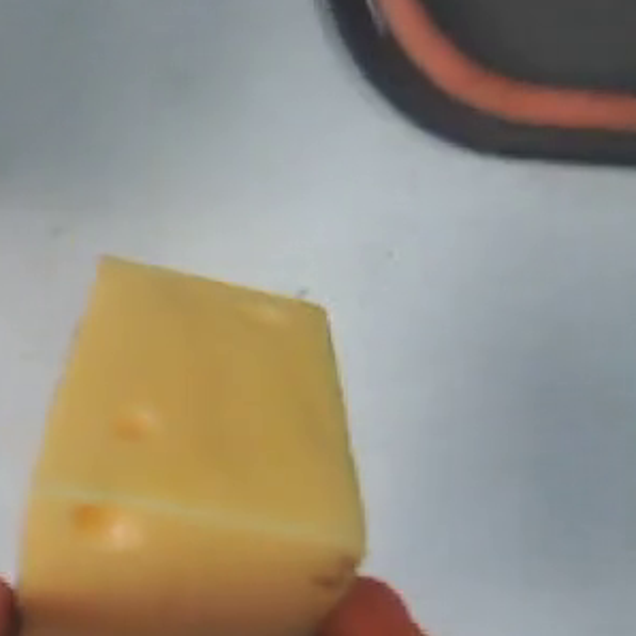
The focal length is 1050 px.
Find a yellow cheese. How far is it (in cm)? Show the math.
Location: (193, 526)
Endpoints: (33, 494), (359, 559)
Apparent size = √((359 - 33)² + (559 - 494)²) = 332 px
True size ≈ 3.3 cm
Distance = focal length · true size / apparent size = 1050 · 3.3 / 332 = 10.4 cm
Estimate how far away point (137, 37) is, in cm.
20.1
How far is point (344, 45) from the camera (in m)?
0.203
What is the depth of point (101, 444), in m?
0.109
